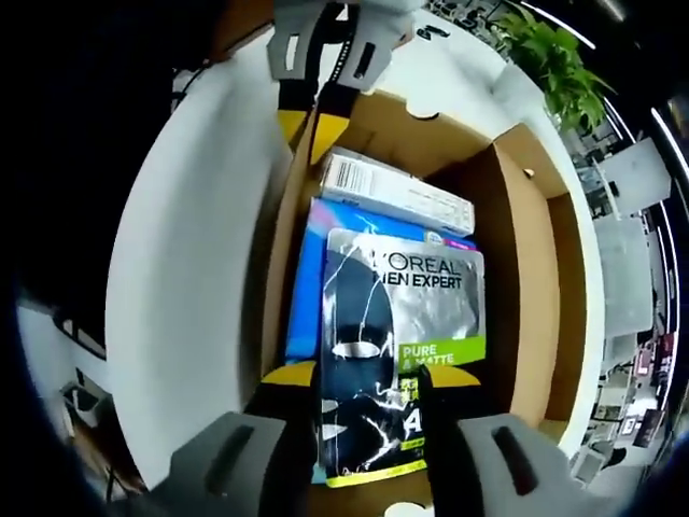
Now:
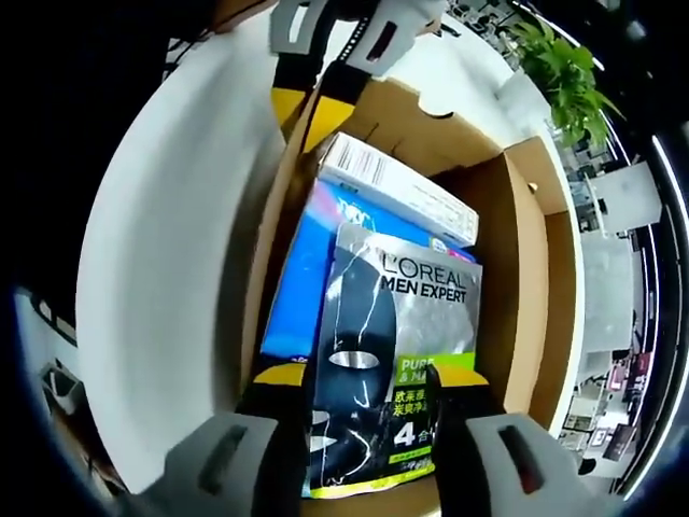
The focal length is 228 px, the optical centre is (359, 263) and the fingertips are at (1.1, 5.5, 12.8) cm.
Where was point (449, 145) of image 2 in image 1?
[441, 143]
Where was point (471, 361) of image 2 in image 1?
[480, 344]
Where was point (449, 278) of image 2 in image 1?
[441, 267]
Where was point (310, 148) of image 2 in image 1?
[316, 159]
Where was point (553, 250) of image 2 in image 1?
[559, 232]
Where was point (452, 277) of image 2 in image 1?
[445, 265]
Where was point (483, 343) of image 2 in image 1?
[492, 324]
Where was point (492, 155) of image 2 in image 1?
[482, 147]
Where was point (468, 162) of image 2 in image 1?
[462, 156]
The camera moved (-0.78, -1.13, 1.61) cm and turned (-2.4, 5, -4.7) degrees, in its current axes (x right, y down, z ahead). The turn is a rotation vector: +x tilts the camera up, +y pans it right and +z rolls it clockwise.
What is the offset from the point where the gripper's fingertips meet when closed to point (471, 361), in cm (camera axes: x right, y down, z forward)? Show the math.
Match in image 1: (480, 344)
Lens distortion: too large to triangulate
Estimated depth ≈ 13.8 cm
Right of the camera ≈ 8.1 cm
Down from the camera ≈ 7.1 cm
From the fingertips = (right, down, depth) − fingertips = (8.1, 7.1, 13.8) − (1.1, 5.5, 12.8) = (7.0, 1.6, 1.0) cm
Between the fingers? no
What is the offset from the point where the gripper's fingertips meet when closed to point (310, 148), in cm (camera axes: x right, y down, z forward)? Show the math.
Match in image 1: (316, 159)
Lens distortion: too large to triangulate
Estimated depth ≈ 13.9 cm
Right of the camera ≈ -3.3 cm
Down from the camera ≈ -7.9 cm
From the fingertips = (right, down, depth) − fingertips = (-3.3, -7.9, 13.9) − (1.1, 5.5, 12.8) = (-4.4, -13.4, 1.1) cm
Between the fingers? no
